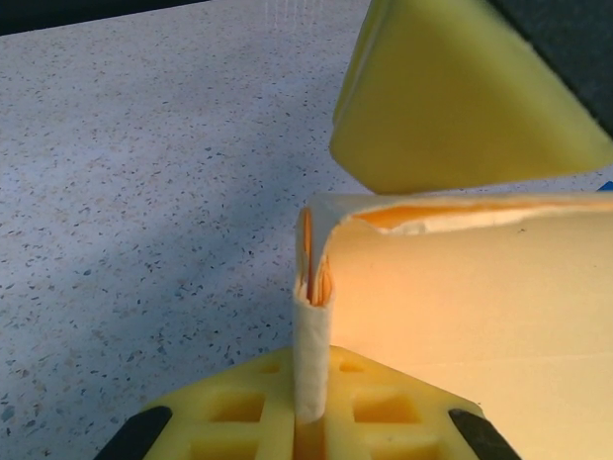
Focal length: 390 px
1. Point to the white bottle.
Can't see any white bottle.
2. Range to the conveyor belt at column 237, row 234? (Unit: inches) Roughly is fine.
Not in view.
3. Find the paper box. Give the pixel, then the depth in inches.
column 472, row 297, 4 inches
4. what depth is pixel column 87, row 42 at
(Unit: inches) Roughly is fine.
14 inches.
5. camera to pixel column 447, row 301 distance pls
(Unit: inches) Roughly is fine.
4 inches.
